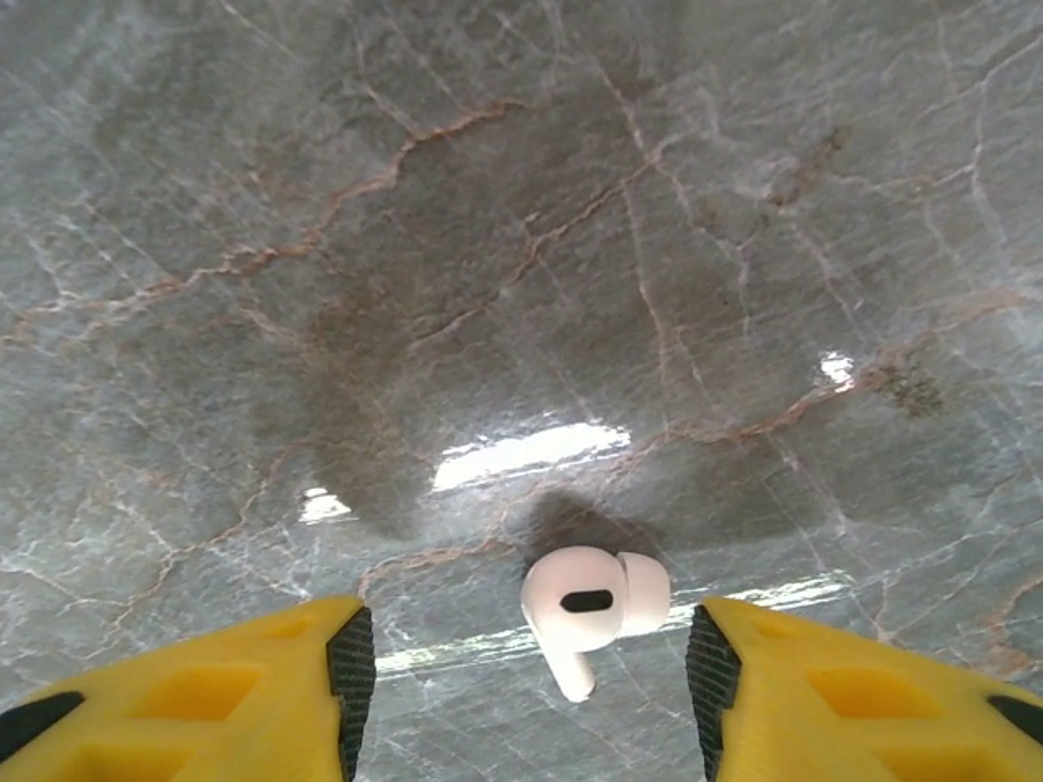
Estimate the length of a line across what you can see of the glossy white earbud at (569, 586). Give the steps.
Actual size ≈ 1.6 cm
Endpoints: (541, 558), (618, 635)
Size in pixels = √((618 - 541)² + (635 - 558)²) = 109 px
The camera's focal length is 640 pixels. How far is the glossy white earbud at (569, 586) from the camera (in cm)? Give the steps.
Distance from the camera = focal length · actual size / size in pixels = 640 · 1.6 / 109 = 9.4 cm
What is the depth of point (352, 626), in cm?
8.4
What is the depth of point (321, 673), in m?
0.073
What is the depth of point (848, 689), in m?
0.070
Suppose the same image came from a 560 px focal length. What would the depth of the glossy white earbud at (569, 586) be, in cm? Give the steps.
Distance from the camera = focal length · actual size / size in pixels = 560 · 1.6 / 109 = 8.2 cm
